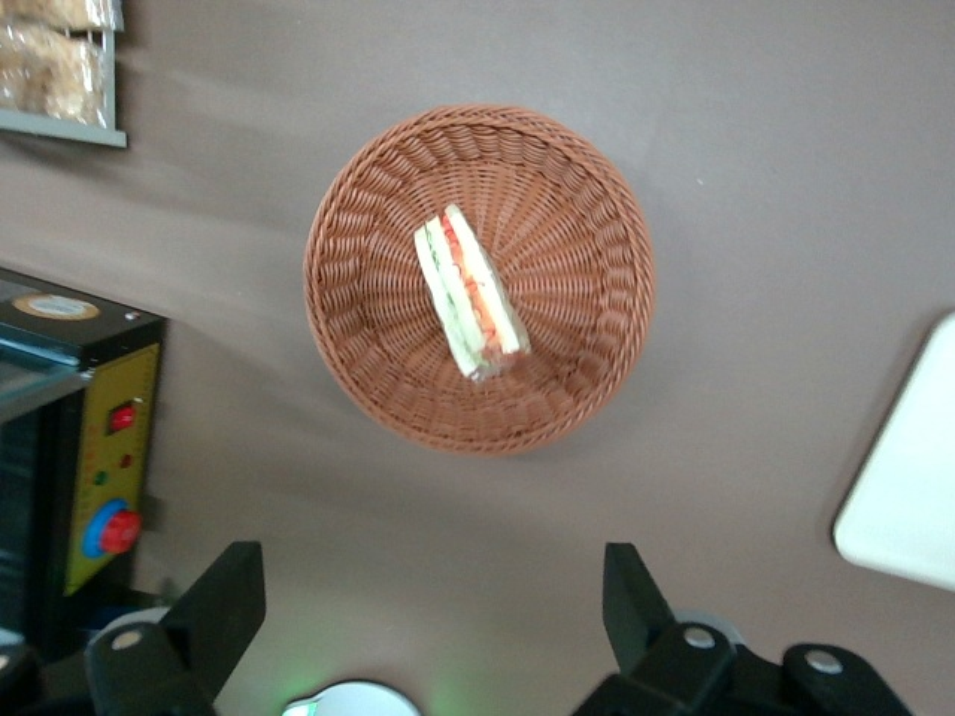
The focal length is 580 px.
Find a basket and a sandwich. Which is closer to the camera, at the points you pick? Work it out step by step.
Basket: at (581, 269), depth ~ 51.4 cm
Sandwich: at (467, 291), depth ~ 44.6 cm
Comparison: 44.6 < 51.4
Closer to the camera: sandwich
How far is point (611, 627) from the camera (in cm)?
13.9
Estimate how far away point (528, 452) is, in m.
0.582
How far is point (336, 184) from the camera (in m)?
0.468
